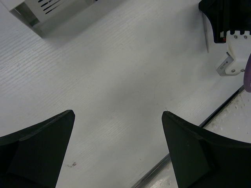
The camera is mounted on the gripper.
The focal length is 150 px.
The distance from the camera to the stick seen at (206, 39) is 349 millimetres.
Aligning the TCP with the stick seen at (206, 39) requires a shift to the right.
